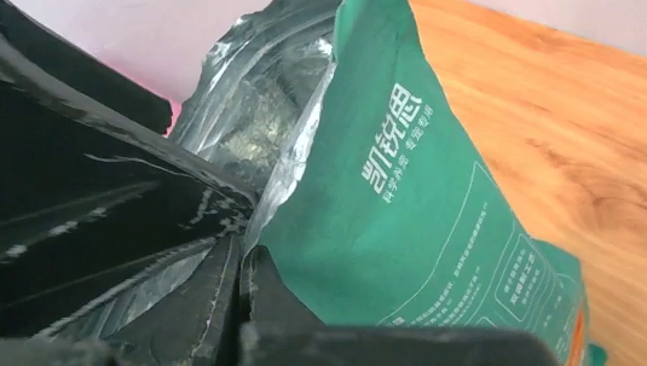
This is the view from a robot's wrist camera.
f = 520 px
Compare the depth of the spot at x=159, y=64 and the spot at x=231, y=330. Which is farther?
The spot at x=159, y=64
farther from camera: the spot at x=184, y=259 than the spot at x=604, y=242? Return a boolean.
False
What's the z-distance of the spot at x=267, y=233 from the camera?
12.9 cm
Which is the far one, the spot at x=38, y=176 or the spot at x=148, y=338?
The spot at x=38, y=176
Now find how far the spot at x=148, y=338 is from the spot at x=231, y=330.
1.6 cm
